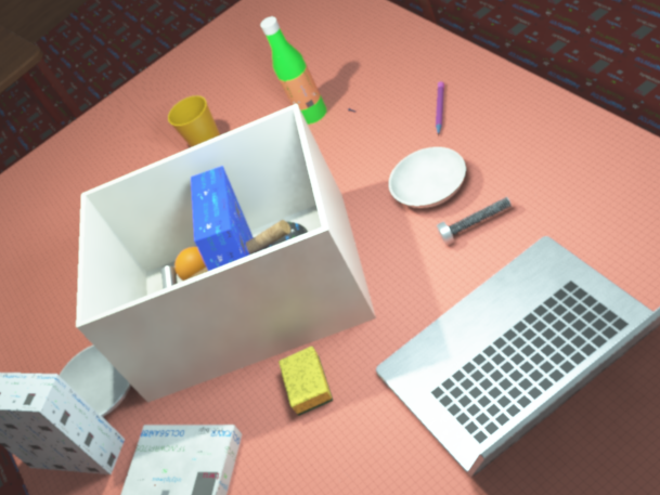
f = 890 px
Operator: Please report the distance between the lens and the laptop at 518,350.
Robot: 1.26 m
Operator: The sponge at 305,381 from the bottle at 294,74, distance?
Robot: 0.63 m
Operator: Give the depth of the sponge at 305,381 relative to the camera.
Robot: 1.33 m
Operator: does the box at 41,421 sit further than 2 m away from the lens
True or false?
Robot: False
